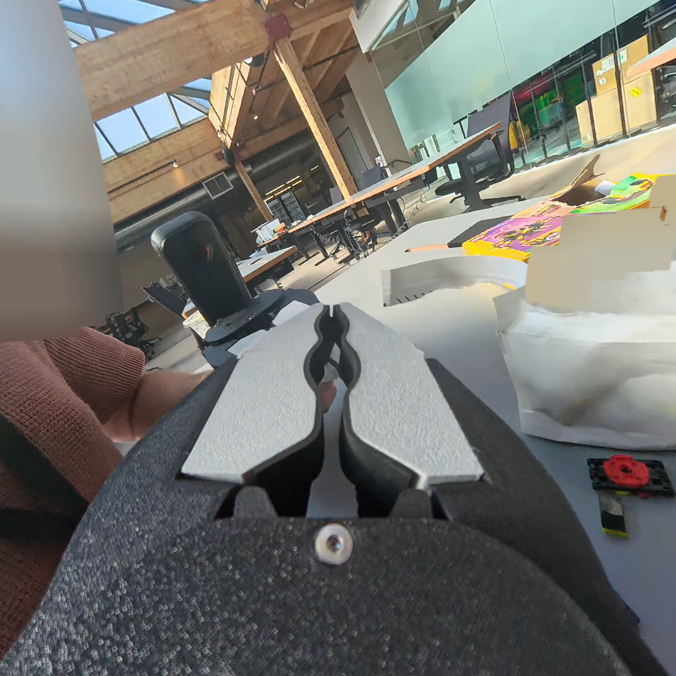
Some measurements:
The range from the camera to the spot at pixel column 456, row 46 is 3.60 m.
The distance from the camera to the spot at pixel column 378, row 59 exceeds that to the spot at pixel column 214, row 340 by 4.26 m.
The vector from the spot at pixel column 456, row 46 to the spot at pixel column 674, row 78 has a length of 2.14 m.
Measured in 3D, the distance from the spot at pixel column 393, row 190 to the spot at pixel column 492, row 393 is 2.93 m.
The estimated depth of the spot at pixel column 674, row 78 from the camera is 2.78 m.
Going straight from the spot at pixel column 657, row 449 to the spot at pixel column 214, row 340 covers 0.27 m.
